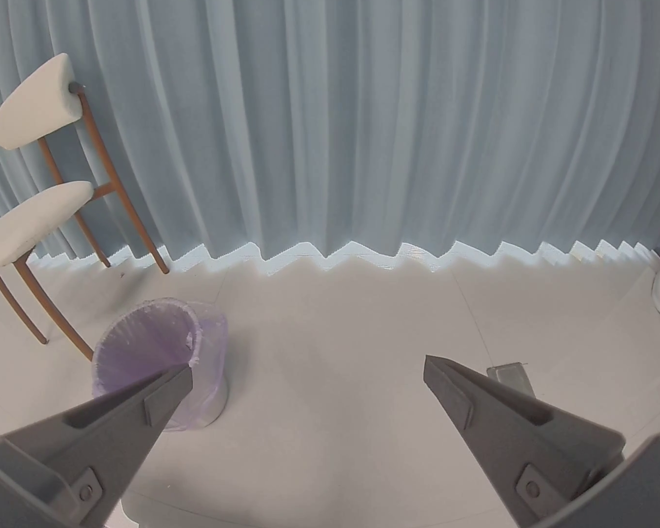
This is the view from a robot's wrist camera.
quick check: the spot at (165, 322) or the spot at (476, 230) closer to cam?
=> the spot at (165, 322)
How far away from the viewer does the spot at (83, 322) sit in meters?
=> 0.665m
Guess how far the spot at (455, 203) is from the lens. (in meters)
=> 0.743m
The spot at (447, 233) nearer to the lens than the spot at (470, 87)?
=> no
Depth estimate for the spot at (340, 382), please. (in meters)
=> 0.585m
